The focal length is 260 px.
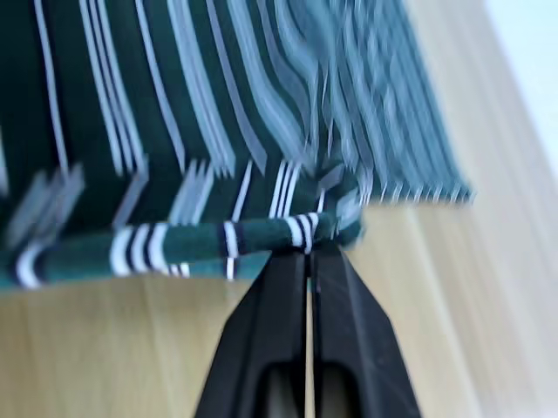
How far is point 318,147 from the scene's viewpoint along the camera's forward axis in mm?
194

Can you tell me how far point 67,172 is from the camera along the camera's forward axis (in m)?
0.138

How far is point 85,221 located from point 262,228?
10.6cm

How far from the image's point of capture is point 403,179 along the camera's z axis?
0.840 feet

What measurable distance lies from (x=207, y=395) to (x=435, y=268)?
250 millimetres

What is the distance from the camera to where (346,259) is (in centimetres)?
7.3

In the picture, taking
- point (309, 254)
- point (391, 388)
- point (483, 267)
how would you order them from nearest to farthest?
1. point (391, 388)
2. point (309, 254)
3. point (483, 267)

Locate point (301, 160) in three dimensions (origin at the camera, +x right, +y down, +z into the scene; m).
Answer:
(0.012, -0.044, 0.183)

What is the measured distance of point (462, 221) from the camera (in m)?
0.290

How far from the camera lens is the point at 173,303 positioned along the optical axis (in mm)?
137

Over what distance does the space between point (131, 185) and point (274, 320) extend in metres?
0.126

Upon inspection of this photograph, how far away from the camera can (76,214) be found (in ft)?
0.438

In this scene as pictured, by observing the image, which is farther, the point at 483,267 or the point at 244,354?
the point at 483,267

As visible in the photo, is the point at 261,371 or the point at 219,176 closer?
the point at 261,371

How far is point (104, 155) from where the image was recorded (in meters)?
0.146

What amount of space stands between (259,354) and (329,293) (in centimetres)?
2.1

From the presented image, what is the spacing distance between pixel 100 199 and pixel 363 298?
0.465 ft

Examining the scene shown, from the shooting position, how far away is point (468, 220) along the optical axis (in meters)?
0.297

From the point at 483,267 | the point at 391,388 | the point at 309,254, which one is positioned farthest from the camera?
the point at 483,267

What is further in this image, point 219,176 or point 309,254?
point 219,176

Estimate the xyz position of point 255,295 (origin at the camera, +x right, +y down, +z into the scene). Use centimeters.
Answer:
(-0.7, 1.8, 6.6)

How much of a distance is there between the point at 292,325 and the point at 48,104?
0.175 metres

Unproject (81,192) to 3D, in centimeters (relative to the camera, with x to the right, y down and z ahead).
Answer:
(-10.5, -1.6, 13.8)
